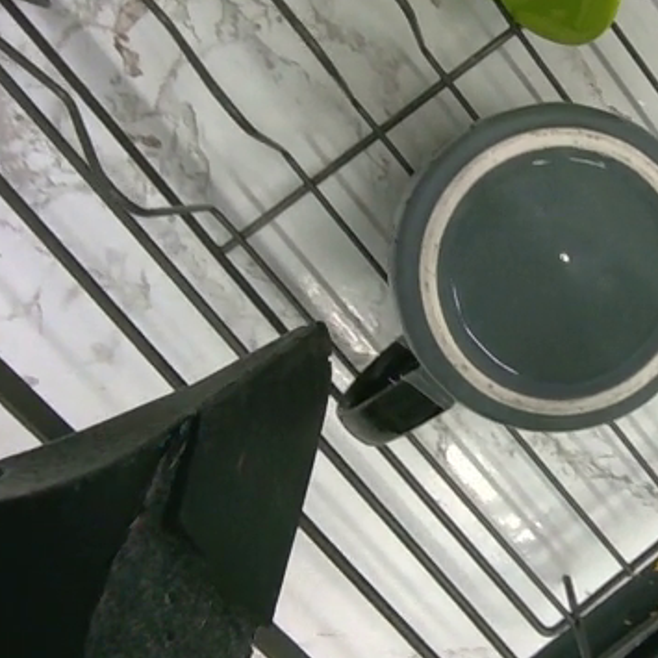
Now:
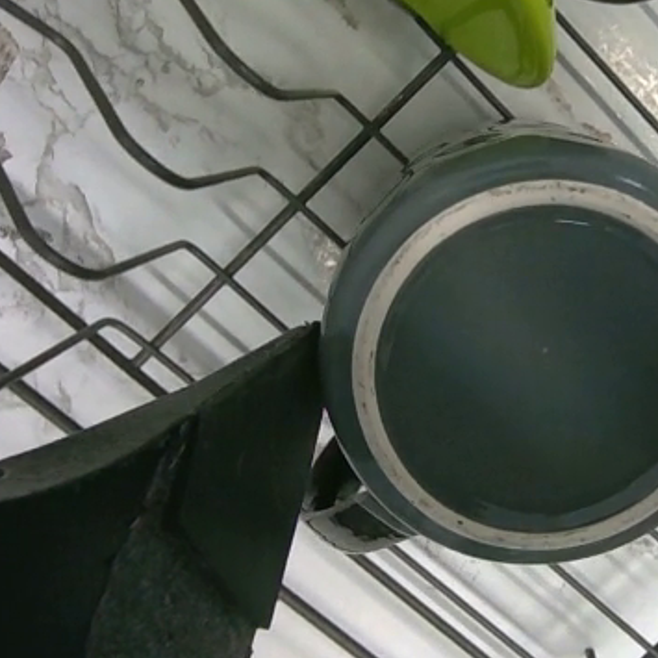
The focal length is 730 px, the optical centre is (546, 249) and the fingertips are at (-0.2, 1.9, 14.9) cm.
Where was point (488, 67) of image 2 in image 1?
[548, 35]
